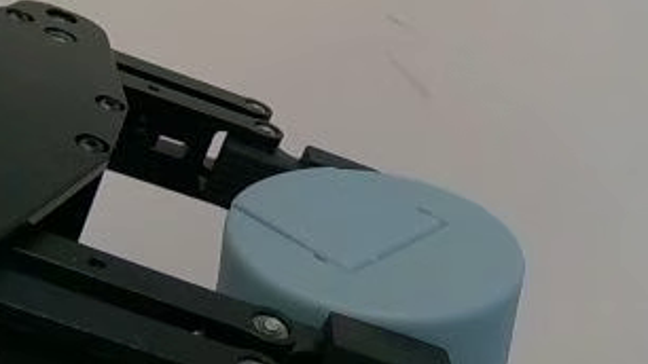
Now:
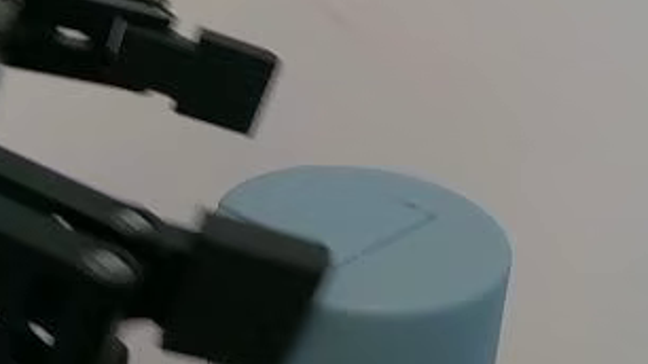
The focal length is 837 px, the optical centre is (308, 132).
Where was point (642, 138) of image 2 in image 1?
out of view
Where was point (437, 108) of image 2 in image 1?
[504, 170]
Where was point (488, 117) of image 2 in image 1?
[556, 182]
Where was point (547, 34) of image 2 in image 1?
[622, 102]
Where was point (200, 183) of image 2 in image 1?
hidden
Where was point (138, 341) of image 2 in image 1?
out of view
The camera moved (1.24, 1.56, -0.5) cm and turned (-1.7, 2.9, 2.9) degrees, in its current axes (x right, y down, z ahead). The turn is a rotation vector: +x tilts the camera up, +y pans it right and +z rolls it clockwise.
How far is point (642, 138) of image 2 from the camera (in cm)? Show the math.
Same point in image 1: out of view, so can't triangulate
Depth by eye ≈ 42.8 cm
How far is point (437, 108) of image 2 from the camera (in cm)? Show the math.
Same point in image 1: (504, 170)
Lens distortion: small
With the camera's turn undone = (504, 170) rotated by (1.7, -2.9, -2.9) degrees = (461, 136)
Shift in y = 136 - 108 = 28 px
Pixels from centre = 136 - 132 = 4 px
Depth = (focal length × move down - pixels from centre × move ahead) / shift = (837 × 1.56 - 4 × (-0.5)) / 28 = (1305.72 - (-2)) / 28 = 1307.72 / 28 = 46.7 cm
